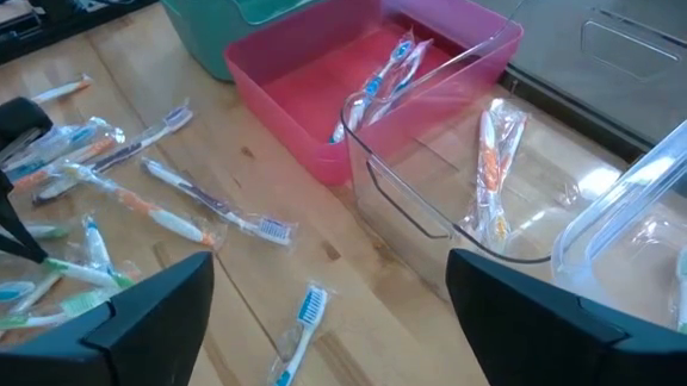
What's the planar correction from the current tool axis to the blue-bristled toothbrush at (x=7, y=291)? Report lengths in mm. Roughly is fine.
left by 251 and down by 121
Teleop check — nudging the hand 81 millimetres forward, would it still be short of the blue-bristled toothbrush at (x=7, y=291)? Yes or no?
Yes.
